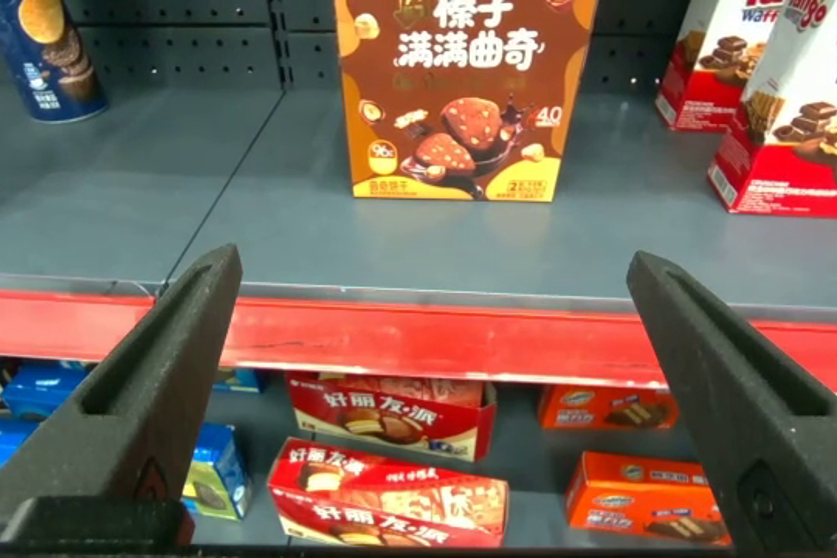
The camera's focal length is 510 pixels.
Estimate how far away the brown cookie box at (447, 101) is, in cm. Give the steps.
Actual span ~ 13.6 cm
Edge pixels: (344, 101), (574, 101)
Apparent span = 574 - 344 = 230 px
Distance = focal length * actual span / apparent span = 510 * 13.6 / 230 = 30.2 cm
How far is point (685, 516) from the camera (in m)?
0.55
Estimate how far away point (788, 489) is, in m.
0.07
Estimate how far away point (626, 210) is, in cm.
33.9
